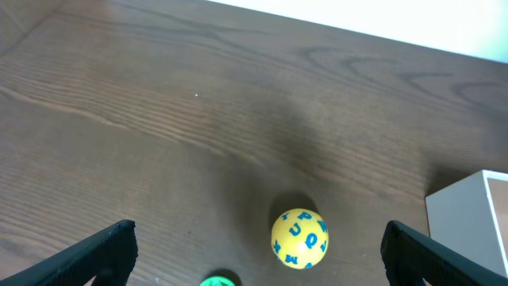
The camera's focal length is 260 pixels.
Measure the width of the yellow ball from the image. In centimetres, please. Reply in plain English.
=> The yellow ball is roughly 6.1 centimeters across.
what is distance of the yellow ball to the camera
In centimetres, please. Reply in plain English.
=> The camera is separated from the yellow ball by 27.2 centimeters.
